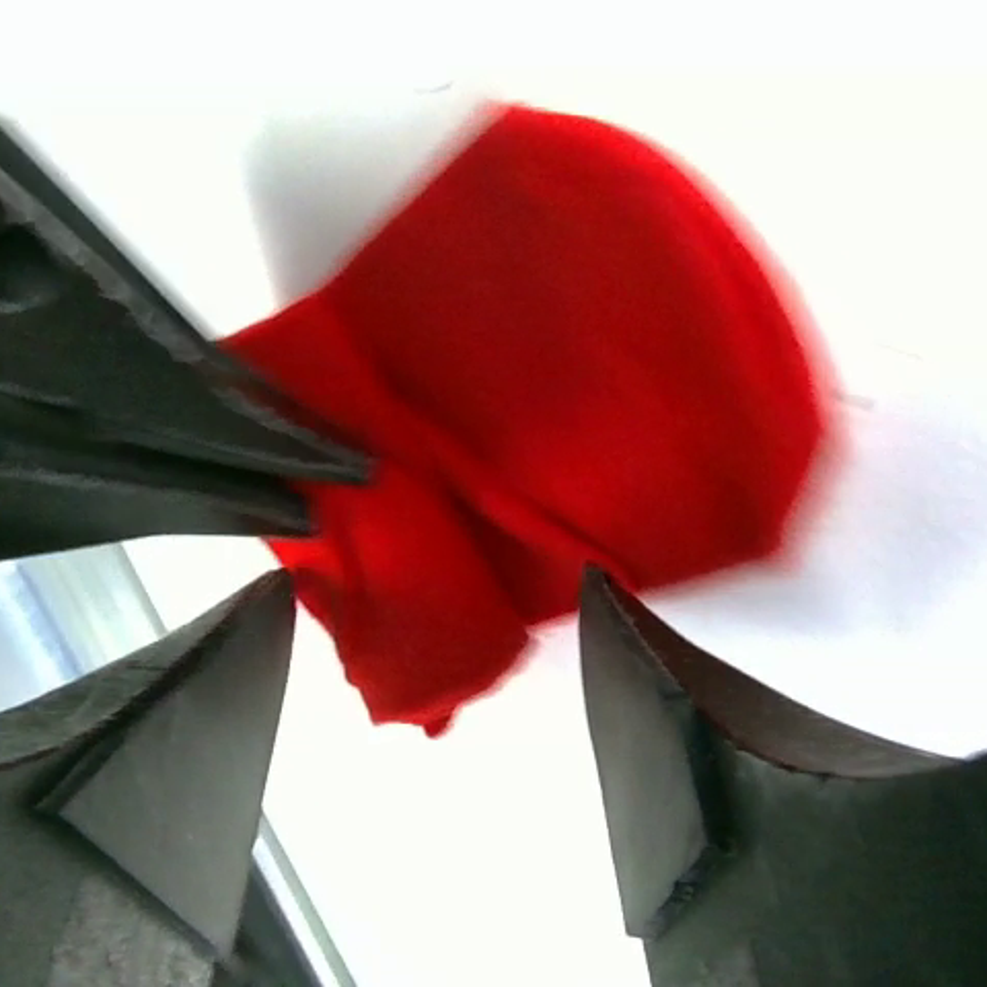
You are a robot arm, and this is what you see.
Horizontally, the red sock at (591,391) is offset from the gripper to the right.
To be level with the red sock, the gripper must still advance 0.6 inches.
